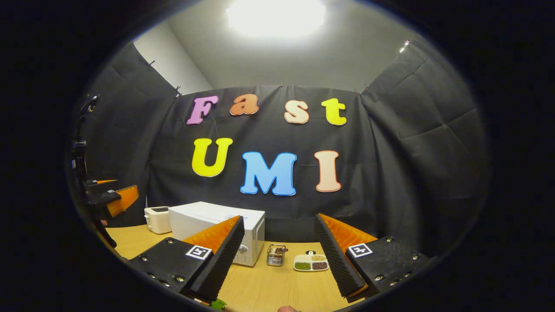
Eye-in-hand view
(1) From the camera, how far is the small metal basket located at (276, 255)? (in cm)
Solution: 44.1 cm
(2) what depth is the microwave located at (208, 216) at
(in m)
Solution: 0.479 m
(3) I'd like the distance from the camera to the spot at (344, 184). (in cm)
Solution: 81.0 cm
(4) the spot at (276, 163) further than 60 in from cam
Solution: No
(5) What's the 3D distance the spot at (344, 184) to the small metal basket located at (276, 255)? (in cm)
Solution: 62.4 cm
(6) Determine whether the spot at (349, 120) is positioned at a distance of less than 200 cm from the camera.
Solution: Yes
